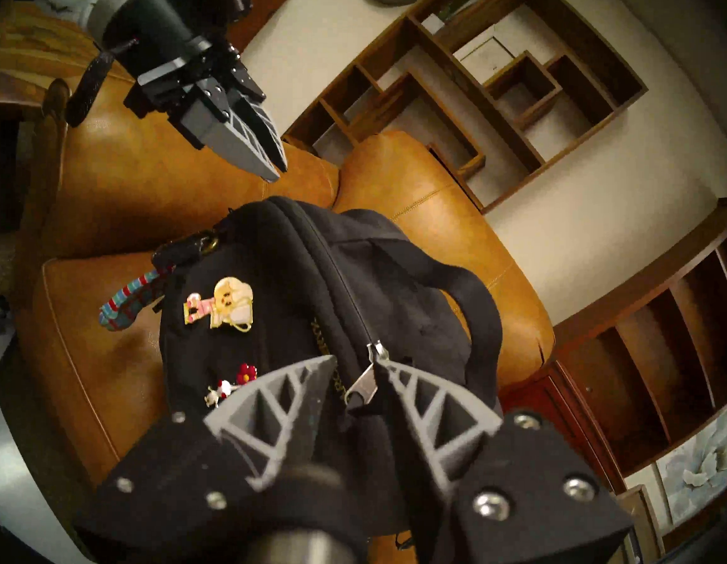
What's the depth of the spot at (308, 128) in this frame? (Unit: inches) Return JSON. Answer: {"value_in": 73.1}
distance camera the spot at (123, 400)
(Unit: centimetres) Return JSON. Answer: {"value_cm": 32.1}
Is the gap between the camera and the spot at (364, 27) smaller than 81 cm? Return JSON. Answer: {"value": false}
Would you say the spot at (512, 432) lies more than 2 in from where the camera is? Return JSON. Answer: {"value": true}
